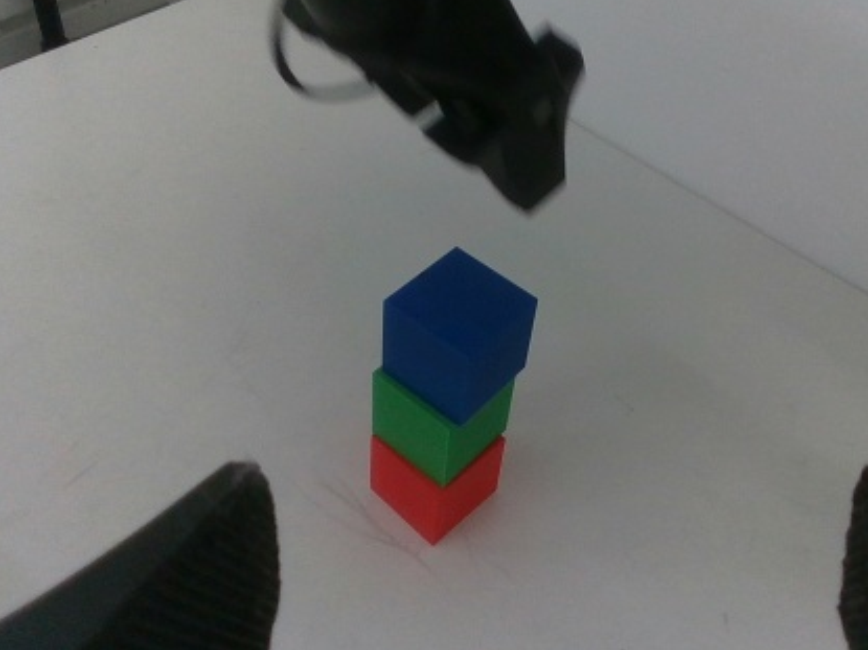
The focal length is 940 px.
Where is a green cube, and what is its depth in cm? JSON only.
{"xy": [440, 444], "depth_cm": 44.9}
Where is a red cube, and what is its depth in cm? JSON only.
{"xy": [436, 506], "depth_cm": 48.8}
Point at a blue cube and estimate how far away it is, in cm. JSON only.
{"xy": [459, 316], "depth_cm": 41.4}
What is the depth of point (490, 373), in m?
0.423
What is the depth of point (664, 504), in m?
0.553
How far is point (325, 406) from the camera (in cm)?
57.0
